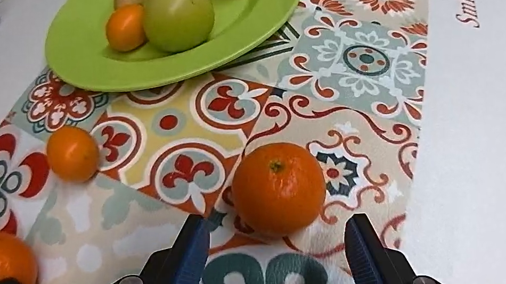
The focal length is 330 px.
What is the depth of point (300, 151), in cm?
13.7
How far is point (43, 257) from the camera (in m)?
0.14
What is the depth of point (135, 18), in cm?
20.1
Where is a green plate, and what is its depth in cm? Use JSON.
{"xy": [81, 58], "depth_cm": 20.5}
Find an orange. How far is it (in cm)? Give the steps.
Position in the image: (279, 183)
Edge pixels: (231, 189), (325, 189)
Size in pixels = 325 - 231 = 94 px
True size ≈ 3.9 cm
Distance from the camera = focal length * true size / size in pixels = 330 * 3.9 / 94 = 13.7 cm
